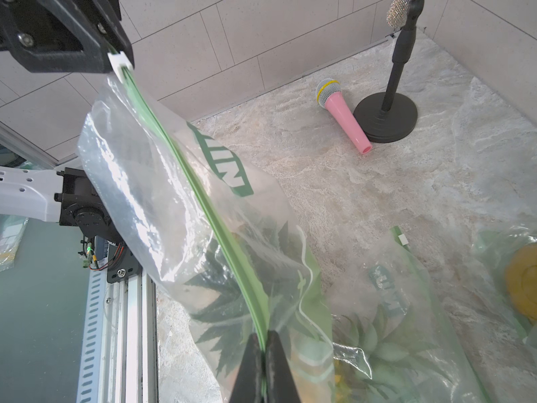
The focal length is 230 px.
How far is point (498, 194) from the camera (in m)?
0.349
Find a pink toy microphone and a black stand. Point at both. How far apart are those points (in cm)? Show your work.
Pink toy microphone: at (330, 99), depth ≈ 46.2 cm
Black stand: at (386, 111), depth ≈ 43.7 cm
Offset in the image plane ≈ 10.6 cm
Depth offset = 46.2 - 43.7 = 2.5 cm
Straight-line distance = √(offset in the image plane² + depth offset²) = √(10.6² + 2.5²) = 10.9 cm
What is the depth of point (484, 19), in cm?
41.0
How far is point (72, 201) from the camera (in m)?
0.352
